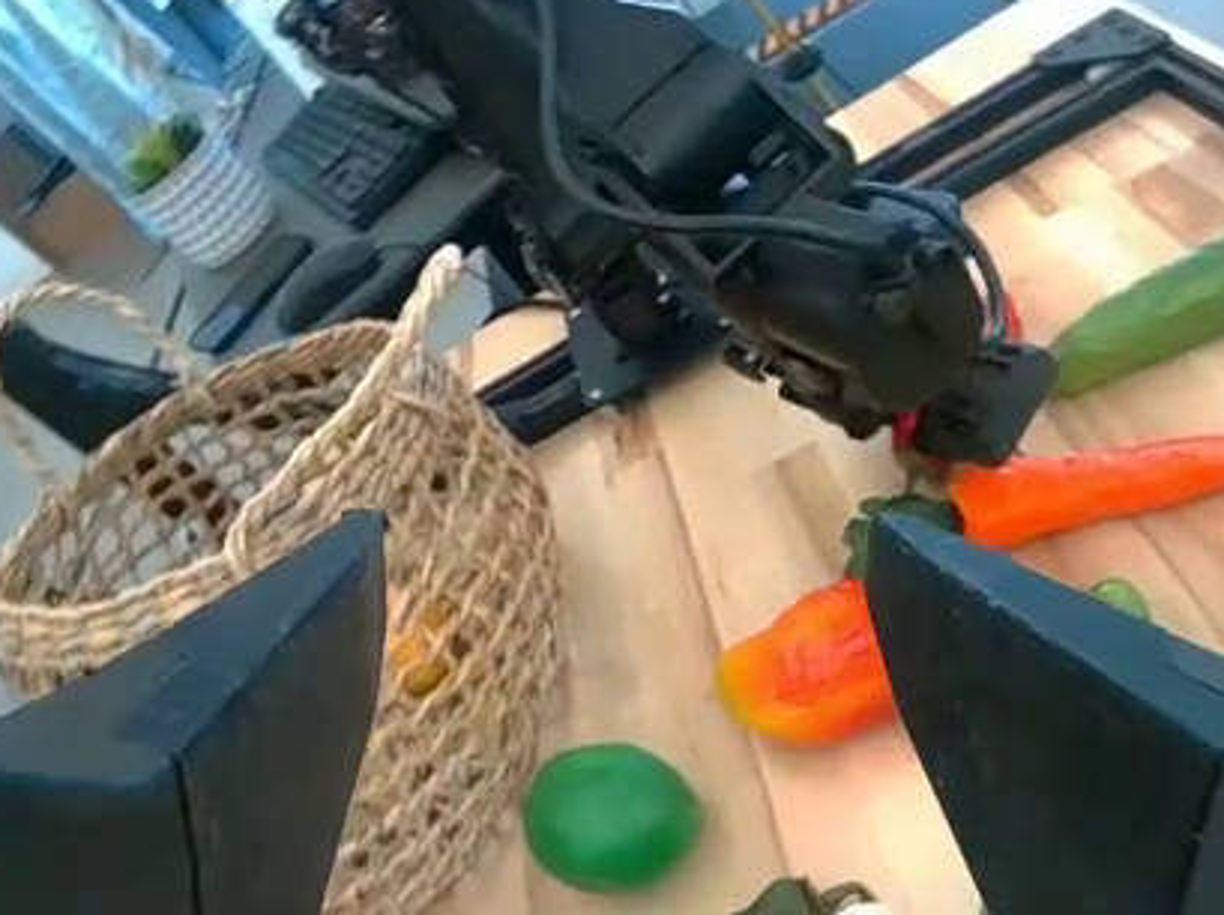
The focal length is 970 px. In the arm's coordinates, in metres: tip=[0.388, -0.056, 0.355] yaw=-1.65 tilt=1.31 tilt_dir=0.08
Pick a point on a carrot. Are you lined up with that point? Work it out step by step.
Carrot: pixel (1096, 485)
Spot straight below the gripper: below the picture
Offset right in the picture ~ 0.084 m
Offset up in the picture ~ 0.243 m
Picture right, in the arm's axes = (cos(yaw), sin(yaw)) = (cos(-1.65), sin(-1.65)) = (-0.079, -0.997)
Picture up, in the arm's axes = (-sin(yaw), cos(yaw)) = (0.997, -0.079)
Move = offset right * picture right + offset up * picture up = 0.084 * (-0.079, -0.997) + 0.243 * (0.997, -0.079) = (0.236, -0.103) m
Goal = tip + move = (0.388, -0.056) + (0.236, -0.103) = (0.624, -0.159) m
Length of the move = sqrt(0.236**2 + (-0.103)**2) = 0.257 m
Lined up (within 0.02 m)? 0.257 >= 0.02, so no
